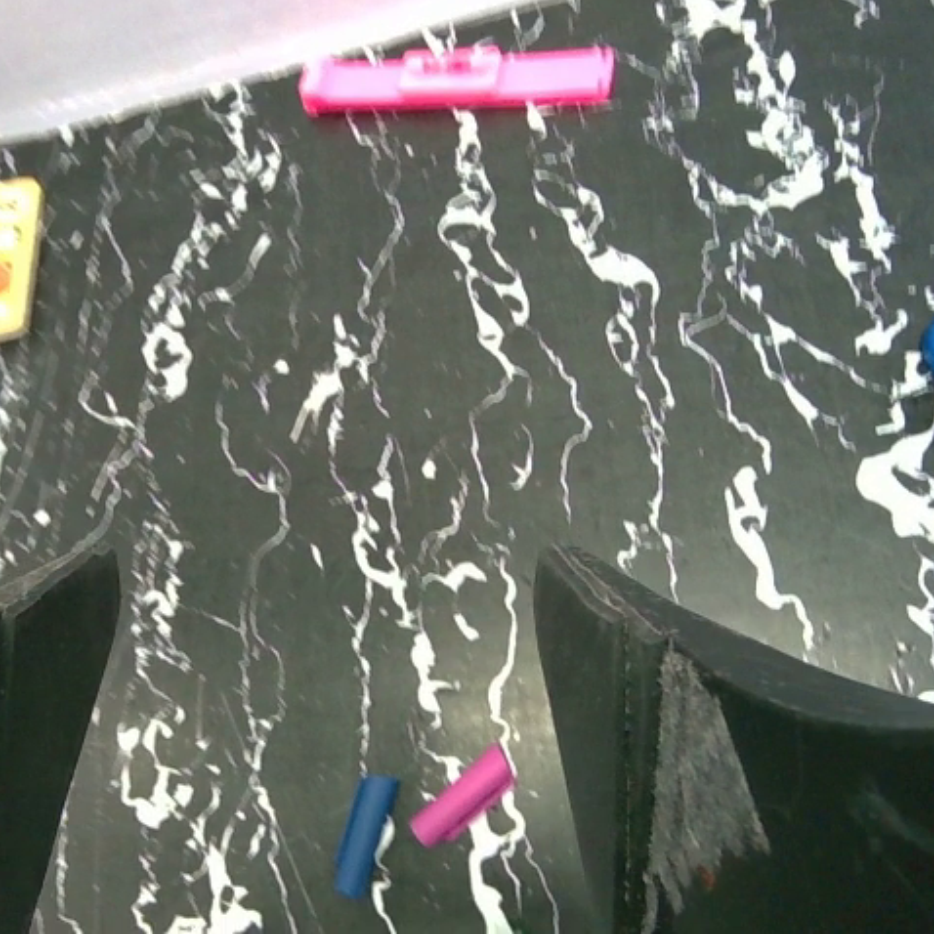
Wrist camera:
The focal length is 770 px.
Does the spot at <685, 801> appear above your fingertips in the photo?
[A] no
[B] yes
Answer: A
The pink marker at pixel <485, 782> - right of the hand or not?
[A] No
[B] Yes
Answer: B
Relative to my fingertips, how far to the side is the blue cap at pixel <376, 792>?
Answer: Right 1.1 centimeters.
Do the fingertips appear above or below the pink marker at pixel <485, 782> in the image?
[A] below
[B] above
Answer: B
